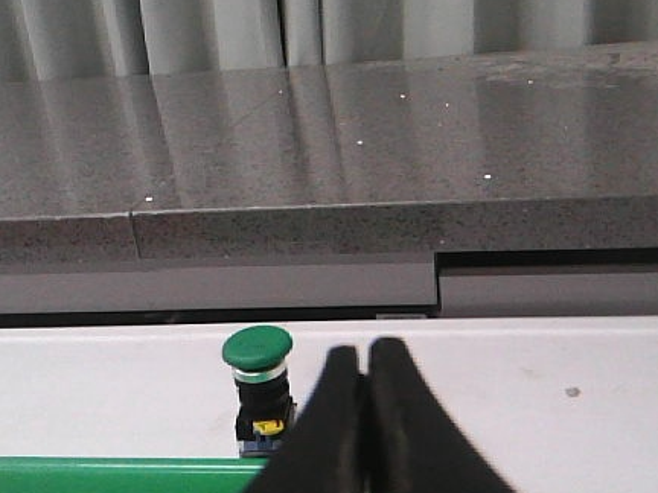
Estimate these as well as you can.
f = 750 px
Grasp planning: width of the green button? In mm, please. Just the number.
36
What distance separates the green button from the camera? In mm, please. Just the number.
403
